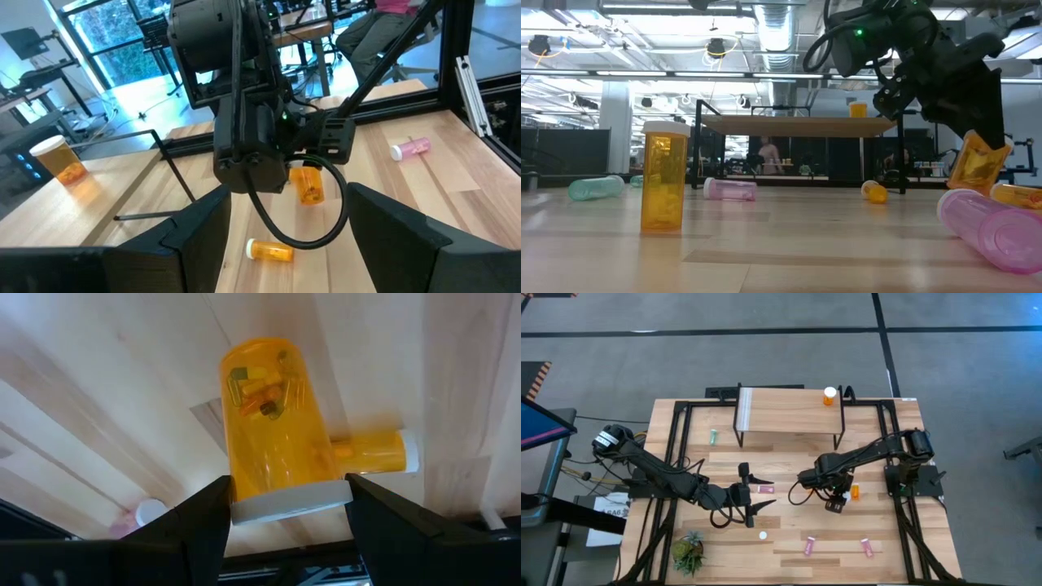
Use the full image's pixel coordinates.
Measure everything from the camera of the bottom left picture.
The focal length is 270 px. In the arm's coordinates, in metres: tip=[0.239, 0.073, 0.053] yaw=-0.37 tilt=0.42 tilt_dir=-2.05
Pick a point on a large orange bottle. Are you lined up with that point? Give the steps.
Large orange bottle: at (273, 427)
Spot straight below the gripper: (287, 398)
Offset right in the picture ≈ -0.007 m
Offset up in the picture ≈ 0.026 m (measured in the arm's xy plane; from this camera angle, the point appears below the landing spot)
Picture right, in the arm's axes = (cos(yaw), sin(yaw)) = (cos(-0.37), sin(-0.37)) = (0.932, -0.362)
Picture up, in the arm's axes = (-sin(yaw), cos(yaw)) = (0.362, 0.932)
Move = offset right · picture right + offset up · picture up = -0.007 · (0.932, -0.362) + 0.026 · (0.362, 0.932) = (0.003, 0.027) m
Target = tip + move = (0.239, 0.073) + (0.003, 0.027) = (0.242, 0.100) m
Length of the move = √(0.003² + 0.027²) = 0.027 m
Lined up (within 0.02 m)? 0.027 ≥ 0.02, so no
